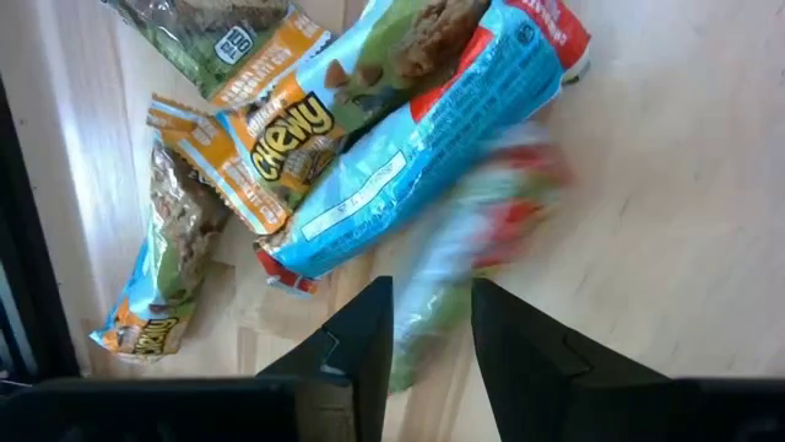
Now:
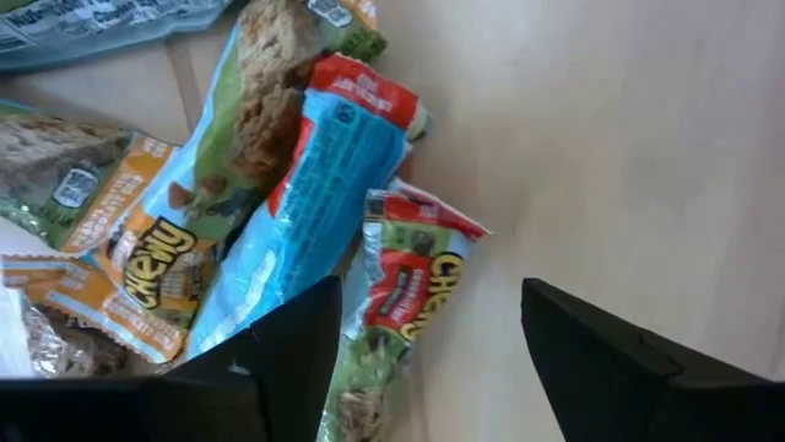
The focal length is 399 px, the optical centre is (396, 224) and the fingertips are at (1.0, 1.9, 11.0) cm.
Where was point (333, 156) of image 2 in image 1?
[497, 75]
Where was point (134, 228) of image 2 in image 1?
[283, 97]
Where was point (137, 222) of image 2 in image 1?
[288, 92]
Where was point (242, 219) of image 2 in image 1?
[375, 118]
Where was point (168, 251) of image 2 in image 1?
[305, 128]
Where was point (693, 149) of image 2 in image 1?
out of view
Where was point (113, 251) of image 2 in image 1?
[253, 115]
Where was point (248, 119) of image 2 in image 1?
[428, 15]
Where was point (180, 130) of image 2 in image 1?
[335, 15]
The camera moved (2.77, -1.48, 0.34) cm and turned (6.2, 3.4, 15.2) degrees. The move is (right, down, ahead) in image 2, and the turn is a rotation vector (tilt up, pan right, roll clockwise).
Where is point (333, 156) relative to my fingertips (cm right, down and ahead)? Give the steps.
Match in image 1: (497, 75)
Lens distortion: small
With the camera's turn undone = (497, 75) rotated by (-6.2, -3.4, -15.2) degrees = (434, 106)
Shift in x = 434 - 333 = 101 px
Pixels from centre = 434 - 396 = 38 px
Depth = (focal length * move right - pixels from centre * move ahead) / shift = (399 * 2.77 - 38 * 0.34) / 101 = (1105.23 - 12.92) / 101 = 1092.31 / 101 = 10.8 cm
Right of the camera = (x - centre x) * depth / focal length = (333 - 396) * 10.8 / 399 = -1.7 cm
Down from the camera = (y - centre y) * depth / focal length = (156 - 224) * 10.8 / 399 = -1.8 cm
From the fingertips = (right, down, depth) - fingertips = (-1.7, -1.8, 10.8) - (1.0, 1.9, 11.0) = (-2.7, -3.7, -0.2) cm
Would the fingertips close on that exact spot? no
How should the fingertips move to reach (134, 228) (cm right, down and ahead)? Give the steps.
Match in image 1: (283, 97)
Lens distortion: small
With the camera's turn undone = (283, 97) rotated by (-6.2, -3.4, -15.2) degrees = (236, 177)
Shift in x = 236 - 134 = 102 px
Pixels from centre = 236 - 396 = -160 px
Depth = (focal length * move right - pixels from centre * move ahead) / shift = (399 * 2.77 - (-160) * 0.34) / 102 = (1105.23 - (-54.4)) / 102 = 1159.63 / 102 = 11.4 cm
Right of the camera = (x - centre x) * depth / focal length = (134 - 396) * 11.4 / 399 = -7.5 cm
Down from the camera = (y - centre y) * depth / focal length = (228 - 224) * 11.4 / 399 = 0.1 cm
From the fingertips = (right, down, depth) - fingertips = (-7.5, 0.1, 11.4) - (1.0, 1.9, 11.0) = (-8.5, -1.8, 0.4) cm
Would the fingertips close on that exact spot? no
